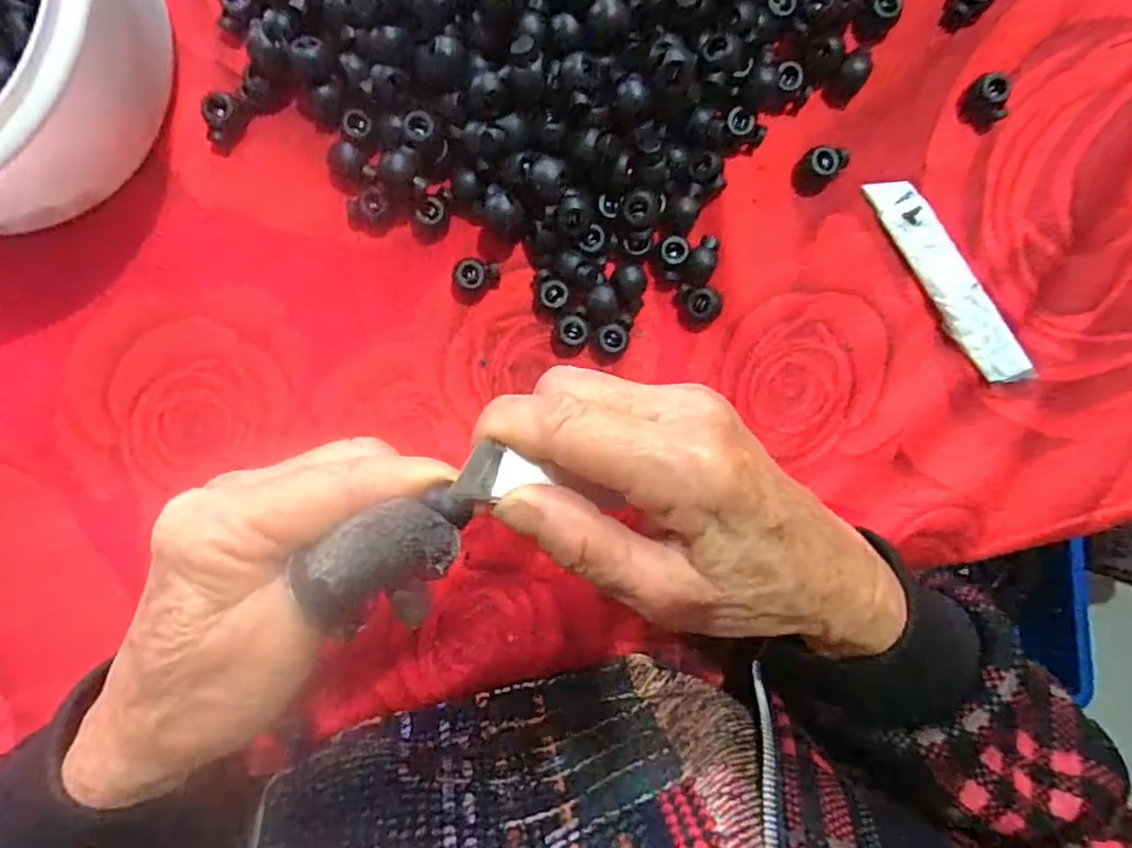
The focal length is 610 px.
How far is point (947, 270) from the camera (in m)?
0.256
